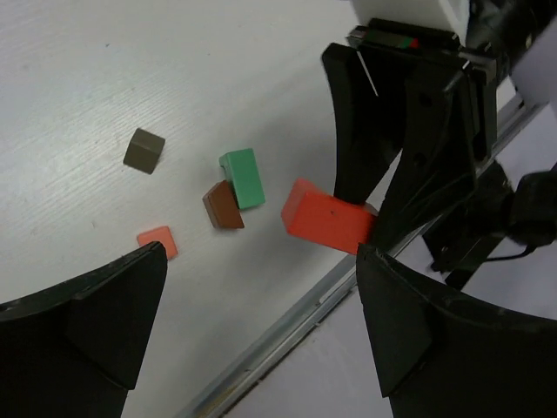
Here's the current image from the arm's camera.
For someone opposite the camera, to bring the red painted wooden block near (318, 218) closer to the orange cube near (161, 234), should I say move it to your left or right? Right.
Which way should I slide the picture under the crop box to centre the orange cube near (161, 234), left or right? Right.
